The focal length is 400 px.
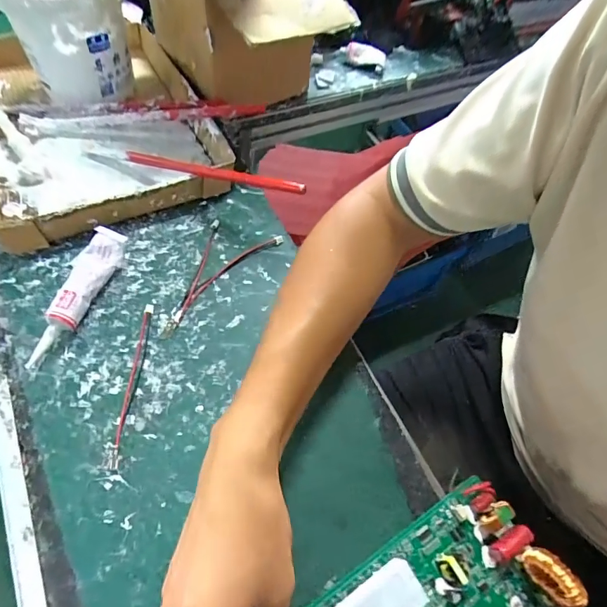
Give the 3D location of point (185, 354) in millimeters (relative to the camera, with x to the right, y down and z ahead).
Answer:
(-101, 44, 345)

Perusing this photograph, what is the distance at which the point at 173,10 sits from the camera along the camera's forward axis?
59.2cm

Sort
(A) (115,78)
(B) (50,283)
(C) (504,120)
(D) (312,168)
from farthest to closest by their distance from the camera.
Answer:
(D) (312,168)
(A) (115,78)
(B) (50,283)
(C) (504,120)

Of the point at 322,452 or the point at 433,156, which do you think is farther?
the point at 322,452

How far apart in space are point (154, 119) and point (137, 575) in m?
0.44

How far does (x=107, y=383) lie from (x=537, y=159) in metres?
0.35

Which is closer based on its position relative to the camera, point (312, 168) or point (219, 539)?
point (219, 539)

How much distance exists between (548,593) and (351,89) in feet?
1.83

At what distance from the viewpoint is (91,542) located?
0.887 ft

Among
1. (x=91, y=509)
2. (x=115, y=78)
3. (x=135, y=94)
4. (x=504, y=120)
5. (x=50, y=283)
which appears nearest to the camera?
(x=504, y=120)

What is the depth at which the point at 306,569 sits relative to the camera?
0.28 metres

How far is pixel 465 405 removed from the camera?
1.748 ft

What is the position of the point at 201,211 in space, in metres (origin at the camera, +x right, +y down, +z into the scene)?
(-0.109, -0.099, 0.432)

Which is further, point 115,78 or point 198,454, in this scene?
point 115,78

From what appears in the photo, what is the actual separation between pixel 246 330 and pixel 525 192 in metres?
0.24

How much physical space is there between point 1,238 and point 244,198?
22.9 centimetres

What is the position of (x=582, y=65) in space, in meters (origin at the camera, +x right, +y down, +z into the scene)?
(0.151, -0.129, 0.218)

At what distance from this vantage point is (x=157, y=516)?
28.3 cm

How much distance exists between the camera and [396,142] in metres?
1.08

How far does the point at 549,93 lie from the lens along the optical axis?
234 mm

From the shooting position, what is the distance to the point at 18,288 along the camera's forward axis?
14.22 inches

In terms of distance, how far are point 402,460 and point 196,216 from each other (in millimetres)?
309

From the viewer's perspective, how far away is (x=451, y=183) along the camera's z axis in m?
0.28
